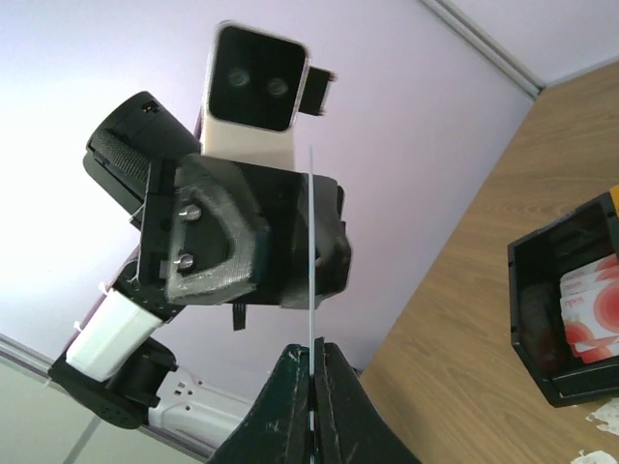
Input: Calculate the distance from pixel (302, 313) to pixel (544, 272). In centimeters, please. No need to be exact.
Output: 46
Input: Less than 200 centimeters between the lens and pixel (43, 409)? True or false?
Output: true
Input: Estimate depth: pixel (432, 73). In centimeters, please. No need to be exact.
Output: 78
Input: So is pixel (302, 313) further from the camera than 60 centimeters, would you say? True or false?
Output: true
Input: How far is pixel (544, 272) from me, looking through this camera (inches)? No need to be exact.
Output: 18
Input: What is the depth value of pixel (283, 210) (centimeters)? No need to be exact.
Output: 19
